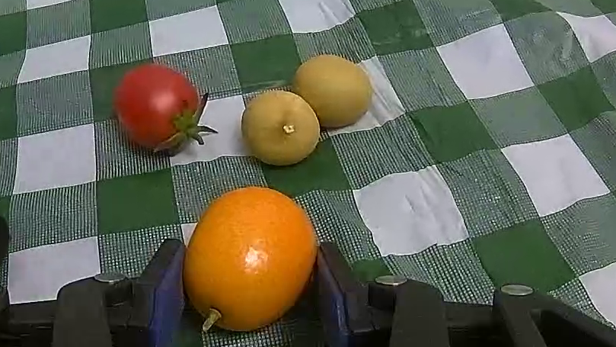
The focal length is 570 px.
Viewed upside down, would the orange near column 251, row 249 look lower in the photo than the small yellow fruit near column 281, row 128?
No
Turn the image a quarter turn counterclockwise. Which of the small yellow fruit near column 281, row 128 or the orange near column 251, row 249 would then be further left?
The small yellow fruit
